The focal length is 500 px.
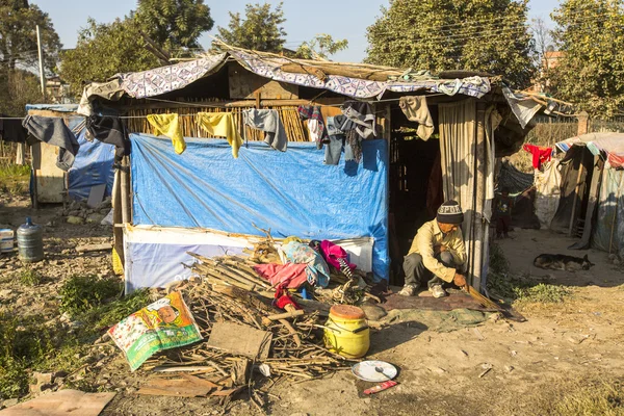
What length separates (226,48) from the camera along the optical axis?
7020 millimetres

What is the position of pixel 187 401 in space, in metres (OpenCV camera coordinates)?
(-1.14, 1.78, 4.55)

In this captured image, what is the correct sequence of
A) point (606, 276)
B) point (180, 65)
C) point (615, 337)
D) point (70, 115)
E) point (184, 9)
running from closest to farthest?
point (615, 337), point (180, 65), point (606, 276), point (70, 115), point (184, 9)

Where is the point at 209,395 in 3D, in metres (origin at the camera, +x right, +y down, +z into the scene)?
(-0.94, 1.73, 4.57)

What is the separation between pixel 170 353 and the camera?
5156mm

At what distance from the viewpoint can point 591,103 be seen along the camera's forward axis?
58.2 feet

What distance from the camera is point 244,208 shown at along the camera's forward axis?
7449 mm

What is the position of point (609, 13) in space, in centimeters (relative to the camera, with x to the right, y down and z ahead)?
(989, -647, 1652)

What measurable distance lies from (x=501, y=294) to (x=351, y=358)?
127 inches

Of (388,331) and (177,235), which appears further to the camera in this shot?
(177,235)

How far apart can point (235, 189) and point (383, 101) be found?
8.50ft

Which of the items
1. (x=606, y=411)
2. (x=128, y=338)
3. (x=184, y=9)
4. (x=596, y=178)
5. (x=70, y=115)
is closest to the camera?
(x=606, y=411)

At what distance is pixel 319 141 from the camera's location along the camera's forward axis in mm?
6723

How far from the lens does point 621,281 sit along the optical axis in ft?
29.2

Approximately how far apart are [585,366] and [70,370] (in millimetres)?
5429

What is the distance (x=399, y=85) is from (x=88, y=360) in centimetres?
481

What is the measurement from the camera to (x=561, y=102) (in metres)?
6.07

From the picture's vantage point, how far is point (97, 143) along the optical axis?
15.7 metres

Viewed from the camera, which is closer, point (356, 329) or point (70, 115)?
point (356, 329)

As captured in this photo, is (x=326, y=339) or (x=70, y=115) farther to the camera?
(x=70, y=115)

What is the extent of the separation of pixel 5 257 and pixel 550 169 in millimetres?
13822

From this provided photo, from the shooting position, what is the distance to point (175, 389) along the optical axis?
468cm

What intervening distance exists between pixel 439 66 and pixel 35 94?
2028 centimetres
